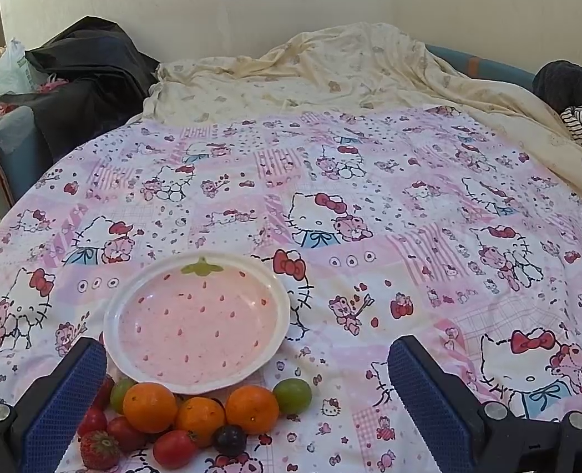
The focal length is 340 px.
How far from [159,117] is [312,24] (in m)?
1.058

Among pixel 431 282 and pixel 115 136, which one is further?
pixel 115 136

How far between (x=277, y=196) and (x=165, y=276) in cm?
23.3

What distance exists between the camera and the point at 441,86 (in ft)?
3.549

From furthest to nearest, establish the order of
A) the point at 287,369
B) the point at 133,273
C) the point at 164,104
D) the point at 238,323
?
the point at 164,104 → the point at 133,273 → the point at 238,323 → the point at 287,369

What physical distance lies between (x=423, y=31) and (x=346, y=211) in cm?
140.2

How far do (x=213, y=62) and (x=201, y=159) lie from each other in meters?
1.021

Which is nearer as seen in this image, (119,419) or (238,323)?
(119,419)

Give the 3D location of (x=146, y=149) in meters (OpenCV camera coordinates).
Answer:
(-0.336, -0.210, 0.739)

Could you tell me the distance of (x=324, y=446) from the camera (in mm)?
232

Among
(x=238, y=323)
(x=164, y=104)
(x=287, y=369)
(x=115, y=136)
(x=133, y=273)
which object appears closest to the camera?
(x=287, y=369)

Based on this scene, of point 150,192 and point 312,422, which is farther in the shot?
point 150,192

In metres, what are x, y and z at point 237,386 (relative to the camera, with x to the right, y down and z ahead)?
(-0.046, 0.137, 0.290)

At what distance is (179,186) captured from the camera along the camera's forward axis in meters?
0.590

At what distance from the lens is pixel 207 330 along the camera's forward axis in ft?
1.152

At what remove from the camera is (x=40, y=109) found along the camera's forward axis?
594 mm

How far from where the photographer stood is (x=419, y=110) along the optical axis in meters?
0.945

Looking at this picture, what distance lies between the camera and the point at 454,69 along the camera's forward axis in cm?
112.5

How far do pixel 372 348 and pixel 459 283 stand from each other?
0.137 meters

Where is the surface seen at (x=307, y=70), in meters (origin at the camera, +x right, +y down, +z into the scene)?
(0.083, -0.694, 1.322)

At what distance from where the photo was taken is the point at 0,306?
1.025 ft

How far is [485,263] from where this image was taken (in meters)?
0.386

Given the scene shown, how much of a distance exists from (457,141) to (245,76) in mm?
973
